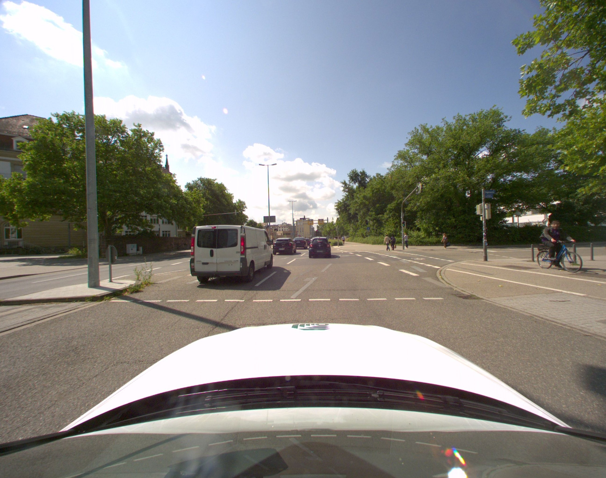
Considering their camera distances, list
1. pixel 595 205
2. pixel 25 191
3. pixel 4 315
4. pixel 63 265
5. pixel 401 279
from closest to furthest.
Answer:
pixel 4 315, pixel 401 279, pixel 63 265, pixel 25 191, pixel 595 205

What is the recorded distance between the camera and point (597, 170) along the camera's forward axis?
7.85 meters

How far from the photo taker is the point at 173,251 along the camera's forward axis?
3633 centimetres

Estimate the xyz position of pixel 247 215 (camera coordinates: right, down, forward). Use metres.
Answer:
(-18.26, -6.60, 68.97)

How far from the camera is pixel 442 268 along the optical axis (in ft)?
33.9

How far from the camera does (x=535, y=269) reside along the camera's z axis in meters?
8.52

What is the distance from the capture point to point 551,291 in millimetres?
5707

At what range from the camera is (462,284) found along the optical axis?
7104mm

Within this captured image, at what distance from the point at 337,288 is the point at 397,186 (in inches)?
1218

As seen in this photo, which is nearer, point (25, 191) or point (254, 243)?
point (254, 243)

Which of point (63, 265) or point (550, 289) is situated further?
point (63, 265)

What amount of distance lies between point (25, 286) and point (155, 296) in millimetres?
7374

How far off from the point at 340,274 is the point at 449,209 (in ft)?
92.3

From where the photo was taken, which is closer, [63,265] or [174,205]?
[63,265]

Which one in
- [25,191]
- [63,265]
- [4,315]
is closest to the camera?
[4,315]

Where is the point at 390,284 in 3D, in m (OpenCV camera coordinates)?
(2.66, 1.47, 7.25)

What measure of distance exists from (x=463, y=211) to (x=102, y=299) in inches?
1336

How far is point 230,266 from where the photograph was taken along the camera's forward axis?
268 inches

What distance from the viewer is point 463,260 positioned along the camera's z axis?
1306 cm

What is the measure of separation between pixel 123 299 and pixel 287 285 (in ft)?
14.2

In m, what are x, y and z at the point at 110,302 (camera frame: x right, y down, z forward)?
(-4.69, 1.52, 5.40)

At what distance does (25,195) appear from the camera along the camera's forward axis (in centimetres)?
1960

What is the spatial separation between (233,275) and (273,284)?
4.46 ft
